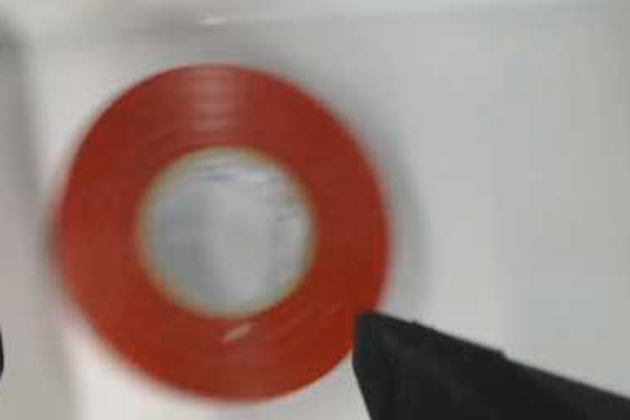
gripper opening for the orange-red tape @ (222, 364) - 73 mm
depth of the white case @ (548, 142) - 259 mm
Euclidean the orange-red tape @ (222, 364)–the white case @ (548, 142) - 101 mm
